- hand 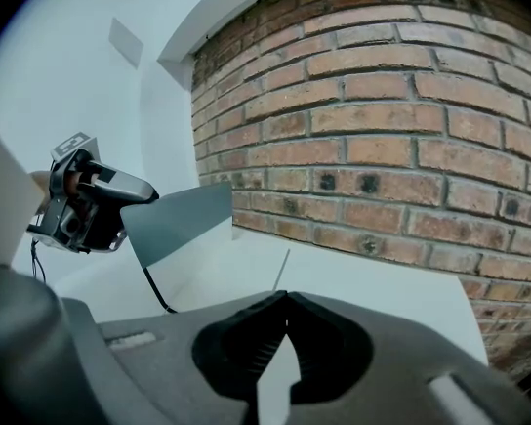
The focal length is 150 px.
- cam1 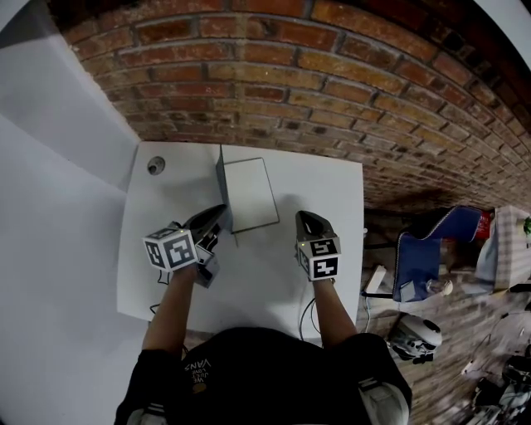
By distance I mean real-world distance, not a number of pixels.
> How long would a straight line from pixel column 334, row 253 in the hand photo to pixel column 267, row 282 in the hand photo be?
0.161 m
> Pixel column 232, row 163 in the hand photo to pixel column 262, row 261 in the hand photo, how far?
0.293 m
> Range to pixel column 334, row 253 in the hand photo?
0.292 m
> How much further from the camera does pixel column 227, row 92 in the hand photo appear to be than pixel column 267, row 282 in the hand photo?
0.137 m
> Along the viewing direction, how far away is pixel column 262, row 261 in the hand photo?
0.299 m
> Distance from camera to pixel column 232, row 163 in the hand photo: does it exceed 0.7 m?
no
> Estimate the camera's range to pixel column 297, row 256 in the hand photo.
0.301 m
